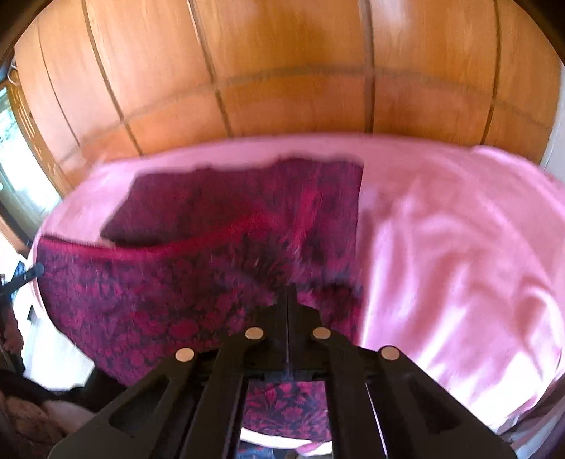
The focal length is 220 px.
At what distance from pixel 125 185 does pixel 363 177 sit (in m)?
0.64

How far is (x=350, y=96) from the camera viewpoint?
1.550ft

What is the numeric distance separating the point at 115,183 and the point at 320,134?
2.158ft

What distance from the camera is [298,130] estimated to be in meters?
0.57

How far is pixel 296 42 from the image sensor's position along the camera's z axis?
1.266 ft

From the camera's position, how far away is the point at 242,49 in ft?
1.35

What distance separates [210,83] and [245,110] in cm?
13.2

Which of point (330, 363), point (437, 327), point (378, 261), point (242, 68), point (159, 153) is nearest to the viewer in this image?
point (330, 363)

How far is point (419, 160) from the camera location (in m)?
0.41

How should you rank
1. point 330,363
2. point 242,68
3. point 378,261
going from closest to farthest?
1. point 330,363
2. point 378,261
3. point 242,68

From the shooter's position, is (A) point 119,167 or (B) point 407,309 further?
(A) point 119,167

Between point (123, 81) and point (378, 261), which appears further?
point (123, 81)

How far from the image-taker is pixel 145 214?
31.3 centimetres

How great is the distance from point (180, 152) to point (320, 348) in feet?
2.24

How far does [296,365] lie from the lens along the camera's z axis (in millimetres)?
66

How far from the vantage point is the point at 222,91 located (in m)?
0.51

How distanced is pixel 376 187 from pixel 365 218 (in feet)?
0.29

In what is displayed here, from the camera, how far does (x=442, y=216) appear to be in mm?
289

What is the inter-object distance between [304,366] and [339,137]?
538 millimetres

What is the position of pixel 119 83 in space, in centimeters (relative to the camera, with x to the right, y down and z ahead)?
(-53.5, -48.6, 46.5)

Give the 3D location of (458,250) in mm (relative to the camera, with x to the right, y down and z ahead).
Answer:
(242, 28, 235)

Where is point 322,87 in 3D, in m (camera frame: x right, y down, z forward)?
(0.099, -0.353, 0.470)

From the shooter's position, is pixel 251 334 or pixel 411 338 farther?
pixel 411 338
